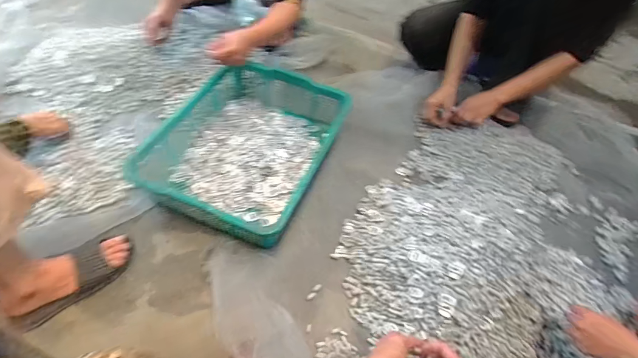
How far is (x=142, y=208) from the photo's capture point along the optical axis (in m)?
0.849

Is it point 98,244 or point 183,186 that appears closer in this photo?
point 98,244

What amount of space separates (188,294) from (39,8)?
126.7cm

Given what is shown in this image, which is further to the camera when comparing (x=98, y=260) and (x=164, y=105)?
(x=164, y=105)

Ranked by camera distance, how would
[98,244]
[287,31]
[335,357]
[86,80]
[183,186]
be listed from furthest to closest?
[287,31]
[86,80]
[183,186]
[98,244]
[335,357]

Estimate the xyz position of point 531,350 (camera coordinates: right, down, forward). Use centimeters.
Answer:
(40.3, 32.6, 68.7)

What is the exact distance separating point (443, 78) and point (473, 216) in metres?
0.463

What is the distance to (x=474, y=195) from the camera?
0.894 meters

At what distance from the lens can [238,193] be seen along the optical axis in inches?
33.74

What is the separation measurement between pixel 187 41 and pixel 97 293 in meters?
0.858

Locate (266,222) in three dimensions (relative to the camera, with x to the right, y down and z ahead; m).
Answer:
(-0.121, 0.100, 0.834)

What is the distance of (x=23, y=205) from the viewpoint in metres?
0.558

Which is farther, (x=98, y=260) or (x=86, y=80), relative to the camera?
(x=86, y=80)

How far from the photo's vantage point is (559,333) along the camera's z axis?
69.5 cm

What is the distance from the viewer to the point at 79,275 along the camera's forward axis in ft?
2.268

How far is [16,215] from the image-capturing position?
1.827 feet

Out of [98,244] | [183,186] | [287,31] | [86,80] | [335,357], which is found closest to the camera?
[335,357]

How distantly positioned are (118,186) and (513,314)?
0.901 m

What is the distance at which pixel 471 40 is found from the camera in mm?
952

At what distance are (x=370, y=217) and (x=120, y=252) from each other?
54.5cm

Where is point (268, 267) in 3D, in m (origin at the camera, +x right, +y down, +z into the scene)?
(-0.103, 0.181, 0.743)

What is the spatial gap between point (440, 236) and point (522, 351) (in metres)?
0.252

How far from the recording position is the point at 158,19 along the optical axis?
3.499 ft
